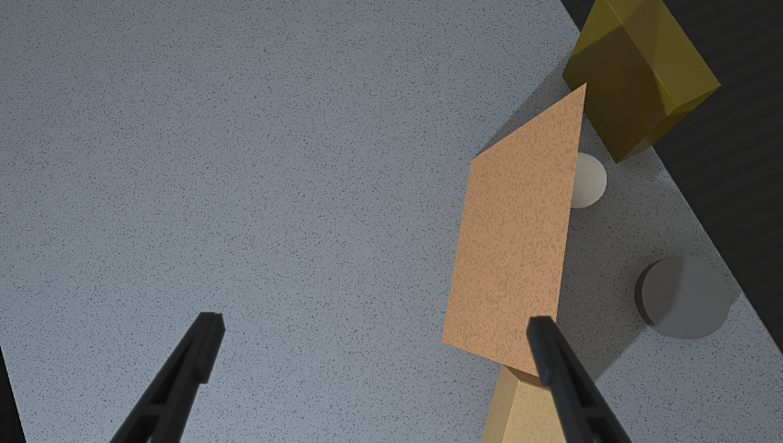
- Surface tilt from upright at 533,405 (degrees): 90
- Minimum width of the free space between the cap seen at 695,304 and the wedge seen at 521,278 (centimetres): 8.0
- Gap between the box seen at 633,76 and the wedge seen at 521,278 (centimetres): 5.3
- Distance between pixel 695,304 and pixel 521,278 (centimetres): 16.0
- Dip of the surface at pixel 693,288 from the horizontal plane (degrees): 0
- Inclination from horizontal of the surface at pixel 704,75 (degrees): 0
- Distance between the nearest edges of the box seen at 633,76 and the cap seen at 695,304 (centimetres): 7.7
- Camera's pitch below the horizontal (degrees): 77
